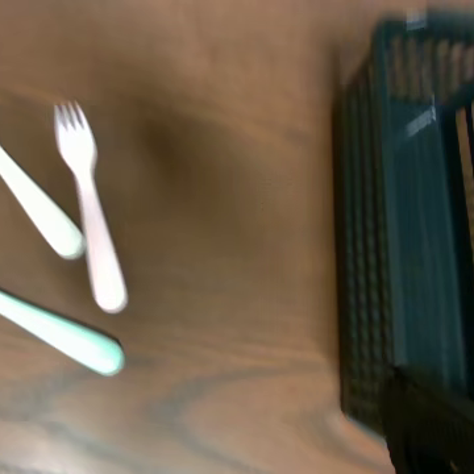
**Question:** Along the approach axis only, how far from the fingertips to the black basket @ (462, 308)? Tell me briefly.
**Answer:** It's 7.8 in.

**Question:** Camera view: the black basket @ (462, 308) left or right of the gripper? Tell me briefly.
**Answer:** I'm going with right.

